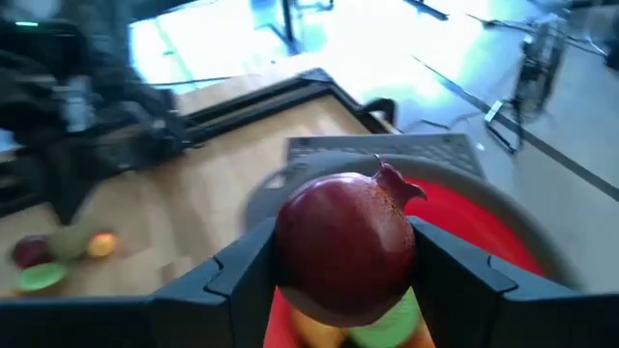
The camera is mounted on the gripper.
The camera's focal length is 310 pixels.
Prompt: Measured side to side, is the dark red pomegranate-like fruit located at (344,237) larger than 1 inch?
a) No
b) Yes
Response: b

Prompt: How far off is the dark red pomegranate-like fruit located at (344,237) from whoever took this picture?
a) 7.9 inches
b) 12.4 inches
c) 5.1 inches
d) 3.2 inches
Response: d

